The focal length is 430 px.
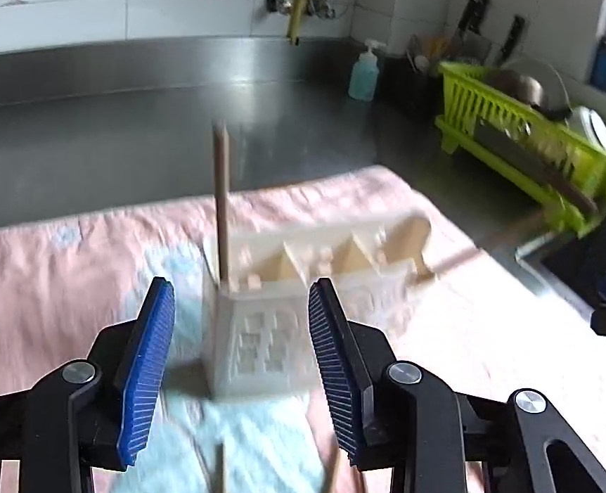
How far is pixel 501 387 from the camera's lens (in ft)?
1.34

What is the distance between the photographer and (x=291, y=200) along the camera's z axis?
62.2cm

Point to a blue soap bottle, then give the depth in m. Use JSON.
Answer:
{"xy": [363, 72], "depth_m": 1.060}

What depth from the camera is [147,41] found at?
2.882 feet

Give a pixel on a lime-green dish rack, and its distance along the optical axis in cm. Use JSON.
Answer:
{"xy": [529, 141], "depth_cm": 71.9}

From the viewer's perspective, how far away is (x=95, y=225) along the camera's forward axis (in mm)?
501

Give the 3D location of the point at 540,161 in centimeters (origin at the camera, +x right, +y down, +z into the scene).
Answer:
(43.7, -13.5, 69.4)

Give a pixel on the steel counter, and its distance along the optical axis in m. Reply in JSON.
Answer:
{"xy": [126, 127], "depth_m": 0.755}

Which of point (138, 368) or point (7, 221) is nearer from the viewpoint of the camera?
point (138, 368)

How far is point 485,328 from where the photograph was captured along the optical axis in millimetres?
474

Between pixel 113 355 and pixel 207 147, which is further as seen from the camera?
pixel 207 147

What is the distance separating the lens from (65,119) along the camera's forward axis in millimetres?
750

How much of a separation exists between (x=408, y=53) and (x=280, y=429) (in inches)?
41.90

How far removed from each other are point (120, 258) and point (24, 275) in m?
0.12

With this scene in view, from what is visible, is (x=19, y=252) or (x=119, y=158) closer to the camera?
(x=19, y=252)

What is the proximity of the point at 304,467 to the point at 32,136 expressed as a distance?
71.6 centimetres

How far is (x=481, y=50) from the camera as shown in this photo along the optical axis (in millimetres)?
1053

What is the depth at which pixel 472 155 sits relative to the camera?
92.6cm

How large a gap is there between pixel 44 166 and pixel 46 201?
11.2 centimetres

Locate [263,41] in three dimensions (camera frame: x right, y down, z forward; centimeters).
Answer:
(-9.4, -53.0, 103.3)
